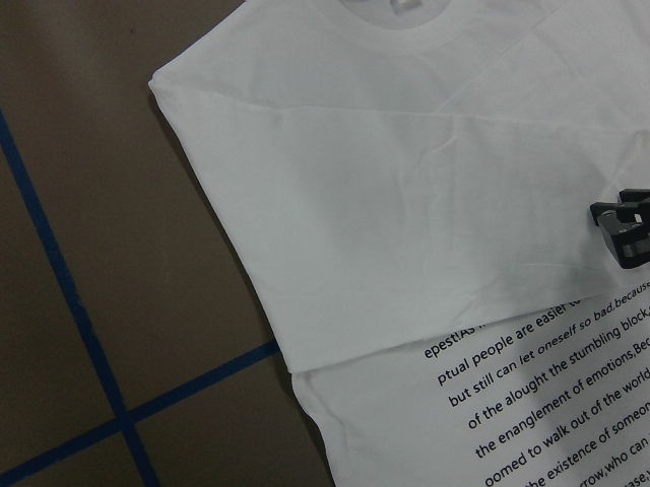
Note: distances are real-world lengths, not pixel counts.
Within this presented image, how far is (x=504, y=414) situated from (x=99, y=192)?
367 millimetres

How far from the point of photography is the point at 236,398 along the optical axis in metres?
0.354

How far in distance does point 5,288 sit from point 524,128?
1.469 ft

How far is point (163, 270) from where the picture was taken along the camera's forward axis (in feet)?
1.192

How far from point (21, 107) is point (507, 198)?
0.407 meters

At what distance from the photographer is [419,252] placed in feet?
1.291

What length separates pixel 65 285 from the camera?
35.0cm

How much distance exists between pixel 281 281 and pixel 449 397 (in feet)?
0.533

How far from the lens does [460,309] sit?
38.6cm

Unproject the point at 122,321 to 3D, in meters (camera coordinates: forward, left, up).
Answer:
(0.352, 0.151, -0.056)

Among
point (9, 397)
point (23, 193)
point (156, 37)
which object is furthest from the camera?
point (156, 37)

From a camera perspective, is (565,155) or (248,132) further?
(565,155)

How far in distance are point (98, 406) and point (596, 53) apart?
54.3cm

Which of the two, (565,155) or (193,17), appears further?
(565,155)

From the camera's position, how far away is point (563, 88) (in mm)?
450

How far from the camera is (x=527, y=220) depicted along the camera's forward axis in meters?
0.417

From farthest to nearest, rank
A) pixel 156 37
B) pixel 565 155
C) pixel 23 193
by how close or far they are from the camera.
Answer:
pixel 565 155 → pixel 156 37 → pixel 23 193

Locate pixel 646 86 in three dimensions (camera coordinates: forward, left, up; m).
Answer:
(0.466, -0.319, 0.159)

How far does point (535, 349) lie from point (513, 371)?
1.07 inches

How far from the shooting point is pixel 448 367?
1.242 feet

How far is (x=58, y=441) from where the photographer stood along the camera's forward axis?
0.330m

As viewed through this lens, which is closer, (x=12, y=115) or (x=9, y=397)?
(x=9, y=397)

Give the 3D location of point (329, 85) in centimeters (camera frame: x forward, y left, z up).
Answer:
(41.1, -0.4, 14.0)
